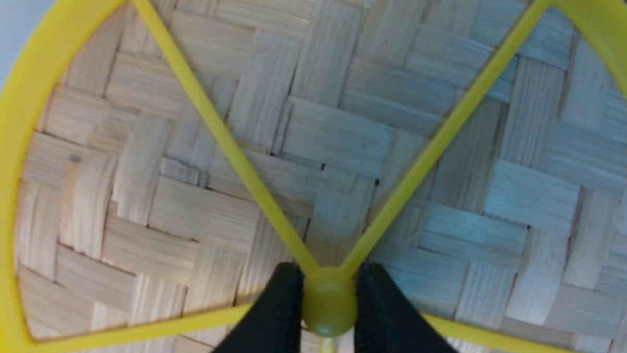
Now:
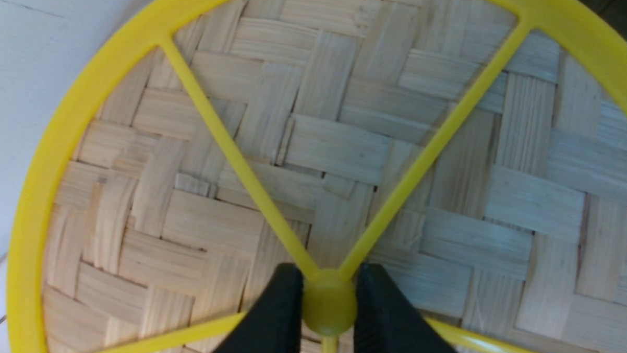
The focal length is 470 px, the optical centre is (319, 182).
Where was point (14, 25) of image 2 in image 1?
out of view
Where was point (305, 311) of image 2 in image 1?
on the gripper
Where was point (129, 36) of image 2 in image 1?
out of view
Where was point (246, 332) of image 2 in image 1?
on the gripper
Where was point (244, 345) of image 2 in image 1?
on the gripper
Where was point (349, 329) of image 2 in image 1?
moved
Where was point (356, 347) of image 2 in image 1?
on the gripper
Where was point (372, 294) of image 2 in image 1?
on the gripper
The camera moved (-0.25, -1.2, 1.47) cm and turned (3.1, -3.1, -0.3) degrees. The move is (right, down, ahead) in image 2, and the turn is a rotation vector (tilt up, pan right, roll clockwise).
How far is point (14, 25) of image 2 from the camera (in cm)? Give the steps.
Same point in image 1: out of view, so can't triangulate
Estimated depth ≈ 18.2 cm
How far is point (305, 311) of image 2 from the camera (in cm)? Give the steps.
Same point in image 1: it moves with the camera, so can't triangulate
Estimated depth ≈ 10.9 cm
